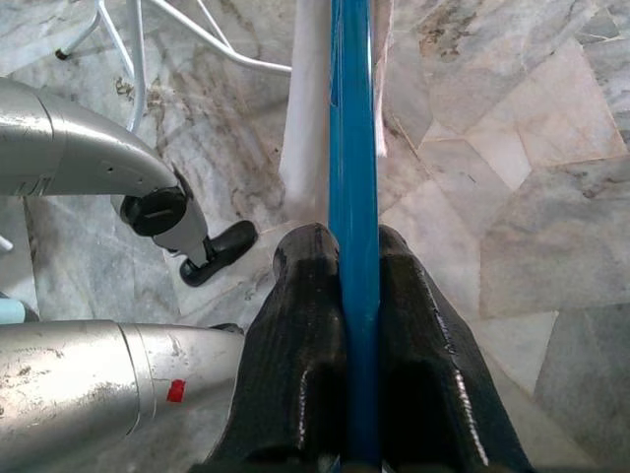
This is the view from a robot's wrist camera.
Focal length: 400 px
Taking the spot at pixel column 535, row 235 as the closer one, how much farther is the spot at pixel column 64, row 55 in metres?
0.310 meters
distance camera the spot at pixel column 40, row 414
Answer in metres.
0.220 meters
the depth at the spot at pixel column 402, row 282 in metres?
0.069 meters
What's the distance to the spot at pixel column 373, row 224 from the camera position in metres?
0.068 meters
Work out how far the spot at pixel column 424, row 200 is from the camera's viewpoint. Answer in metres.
0.832 meters
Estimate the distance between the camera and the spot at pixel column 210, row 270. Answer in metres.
0.814 meters
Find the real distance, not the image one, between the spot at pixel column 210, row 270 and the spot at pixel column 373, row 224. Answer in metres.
0.782 meters
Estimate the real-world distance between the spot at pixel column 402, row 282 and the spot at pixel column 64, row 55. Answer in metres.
1.353 meters
